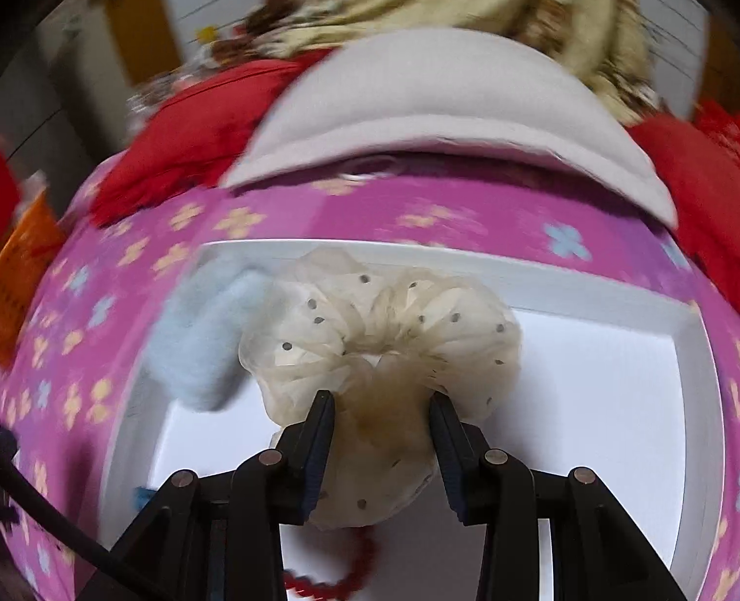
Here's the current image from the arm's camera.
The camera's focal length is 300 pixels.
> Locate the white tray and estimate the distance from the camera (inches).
(619, 290), 5.0 in
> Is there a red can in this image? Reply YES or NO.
NO.
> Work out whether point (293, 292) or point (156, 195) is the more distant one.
Point (156, 195).
